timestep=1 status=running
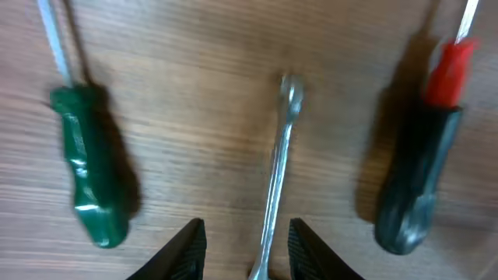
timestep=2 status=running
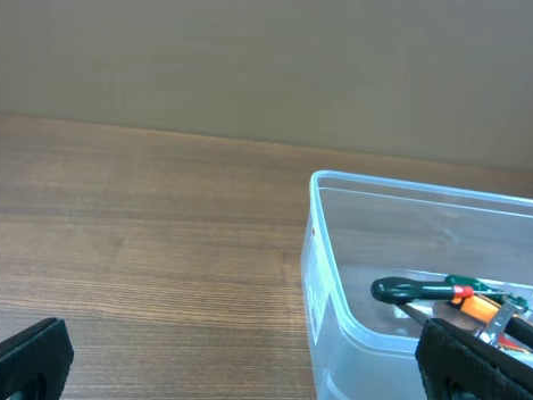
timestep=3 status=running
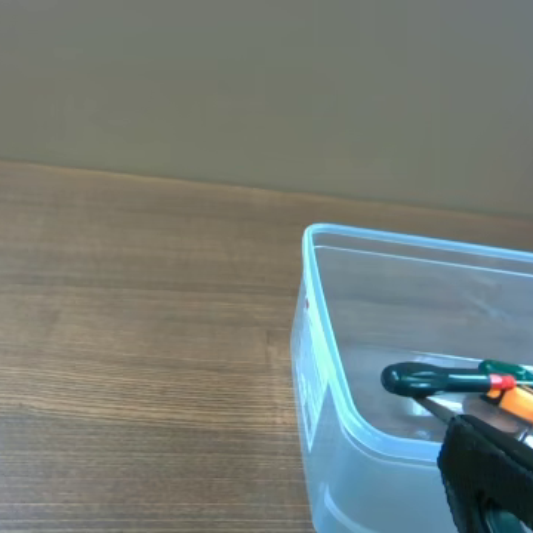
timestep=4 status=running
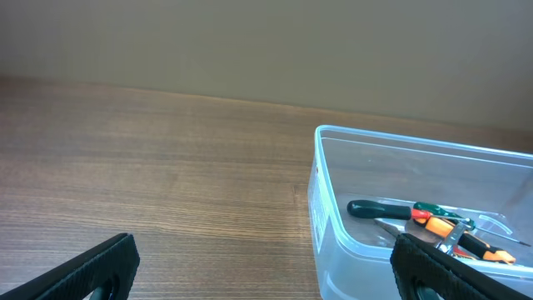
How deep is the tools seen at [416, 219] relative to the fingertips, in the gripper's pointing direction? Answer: Roughly 194 mm.
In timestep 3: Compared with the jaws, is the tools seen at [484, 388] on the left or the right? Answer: Right.
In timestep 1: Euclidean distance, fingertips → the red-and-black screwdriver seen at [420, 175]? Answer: 76 mm away.
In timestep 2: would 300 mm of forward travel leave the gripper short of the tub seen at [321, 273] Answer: No.
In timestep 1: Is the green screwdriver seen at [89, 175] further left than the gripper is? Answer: Yes.
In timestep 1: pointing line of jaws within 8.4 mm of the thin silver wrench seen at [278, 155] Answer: No.
